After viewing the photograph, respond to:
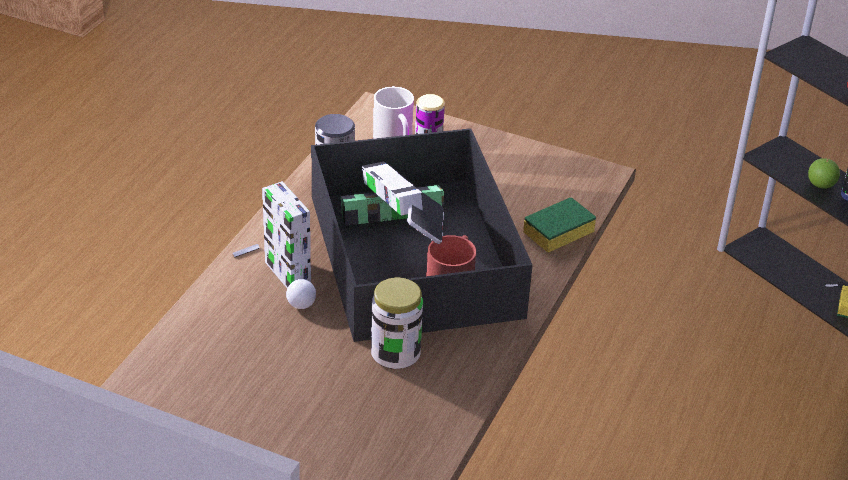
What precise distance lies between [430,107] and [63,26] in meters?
2.470

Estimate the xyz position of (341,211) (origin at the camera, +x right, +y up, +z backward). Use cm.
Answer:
(-15.2, 5.2, -277.3)

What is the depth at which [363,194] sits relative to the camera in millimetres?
2744

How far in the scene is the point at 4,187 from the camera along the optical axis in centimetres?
429.4

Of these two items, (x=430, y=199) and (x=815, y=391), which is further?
(x=815, y=391)

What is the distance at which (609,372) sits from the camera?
3.796m

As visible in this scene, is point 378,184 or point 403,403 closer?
point 403,403

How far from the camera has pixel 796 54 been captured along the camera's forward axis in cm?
380.2

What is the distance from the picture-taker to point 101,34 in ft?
16.236

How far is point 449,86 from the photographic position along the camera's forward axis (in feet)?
15.697

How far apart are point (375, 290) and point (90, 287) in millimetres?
1763

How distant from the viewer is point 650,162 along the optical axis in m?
4.504

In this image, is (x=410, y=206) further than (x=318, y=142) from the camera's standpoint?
No

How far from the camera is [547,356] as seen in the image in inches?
150.91

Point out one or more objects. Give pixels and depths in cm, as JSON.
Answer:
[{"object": "phone", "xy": [428, 219], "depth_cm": 258.3}, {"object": "sponge", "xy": [559, 224], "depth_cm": 271.5}]

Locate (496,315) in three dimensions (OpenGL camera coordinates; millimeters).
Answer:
(122, -127, -2545)

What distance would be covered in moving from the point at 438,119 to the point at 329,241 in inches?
13.88

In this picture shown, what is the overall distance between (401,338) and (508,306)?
224mm
